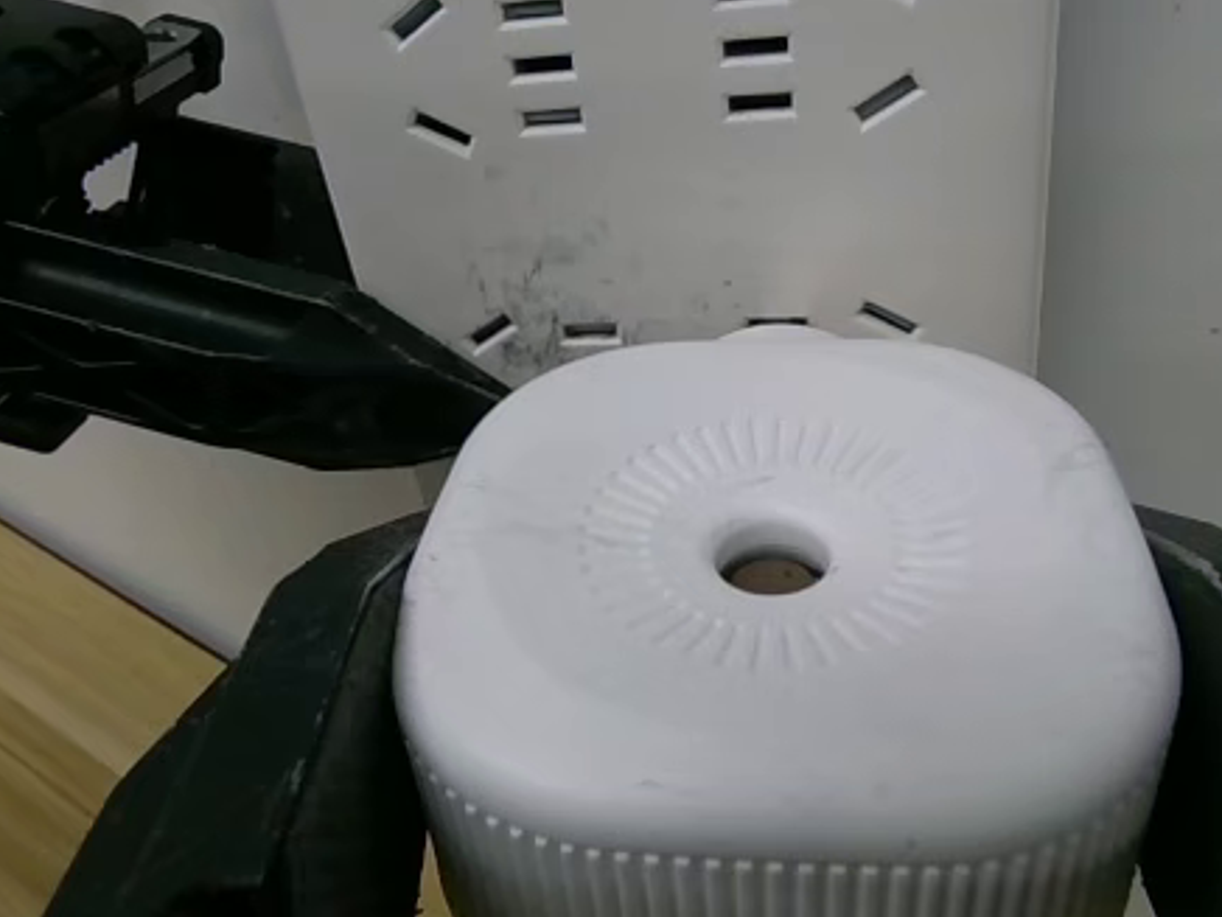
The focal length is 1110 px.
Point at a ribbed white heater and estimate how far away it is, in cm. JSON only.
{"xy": [797, 845], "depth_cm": 6.3}
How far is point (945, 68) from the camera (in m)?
0.12
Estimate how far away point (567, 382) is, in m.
0.10
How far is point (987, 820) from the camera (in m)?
0.06
